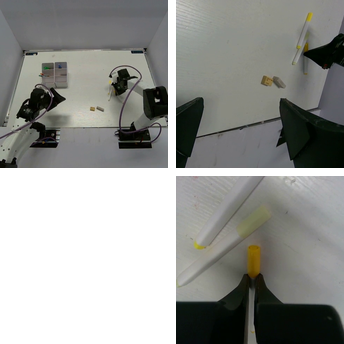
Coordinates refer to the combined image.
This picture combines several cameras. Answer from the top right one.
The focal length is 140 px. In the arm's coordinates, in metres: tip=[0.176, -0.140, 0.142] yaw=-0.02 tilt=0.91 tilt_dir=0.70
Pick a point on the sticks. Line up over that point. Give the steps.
Sticks: at (303, 29)
Going straight down, the gripper lands at: (189, 76)
Gap right in the picture ≈ 0.383 m
Gap up in the picture ≈ 0.088 m
Picture right, in the arm's axes = (cos(yaw), sin(yaw)) = (cos(-0.02), sin(-0.02)) = (1.000, -0.020)
Picture up, in the arm's axes = (-sin(yaw), cos(yaw)) = (0.020, 1.000)
Move = gap right × picture right + gap up × picture up = 0.383 × (1.000, -0.020) + 0.088 × (0.020, 1.000) = (0.385, 0.080) m
Goal = tip + move = (0.176, -0.140) + (0.385, 0.080) = (0.561, -0.060) m
Distance to move = √(0.385² + 0.080²) = 0.393 m
Lined up already (within 0.02 m)? 0.393 ≥ 0.02, so no
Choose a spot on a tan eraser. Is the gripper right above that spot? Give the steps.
Tan eraser: at (267, 81)
Going straight down, the gripper lands at: (189, 76)
Gap right in the picture ≈ 0.198 m
Gap up in the picture ≈ -0.048 m
Picture right, in the arm's axes = (cos(yaw), sin(yaw)) = (cos(-0.02), sin(-0.02)) = (1.000, -0.020)
Picture up, in the arm's axes = (-sin(yaw), cos(yaw)) = (0.020, 1.000)
Move = gap right × picture right + gap up × picture up = 0.198 × (1.000, -0.020) + (-0.048) × (0.020, 1.000) = (0.197, -0.052) m
Goal = tip + move = (0.176, -0.140) + (0.197, -0.052) = (0.373, -0.192) m
Distance to move = √(0.197² + (-0.052)²) = 0.204 m
Lined up (within 0.02 m)? 0.204 ≥ 0.02, so no
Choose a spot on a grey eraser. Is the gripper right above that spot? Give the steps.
Grey eraser: at (279, 82)
Going straight down, the gripper lands at: (189, 76)
Gap right in the picture ≈ 0.245 m
Gap up in the picture ≈ -0.061 m
Picture right, in the arm's axes = (cos(yaw), sin(yaw)) = (cos(-0.02), sin(-0.02)) = (1.000, -0.020)
Picture up, in the arm's axes = (-sin(yaw), cos(yaw)) = (0.020, 1.000)
Move = gap right × picture right + gap up × picture up = 0.245 × (1.000, -0.020) + (-0.061) × (0.020, 1.000) = (0.244, -0.066) m
Goal = tip + move = (0.176, -0.140) + (0.244, -0.066) = (0.420, -0.206) m
Distance to move = √(0.244² + (-0.066)²) = 0.253 m
Lined up (within 0.02 m)? 0.253 ≥ 0.02, so no
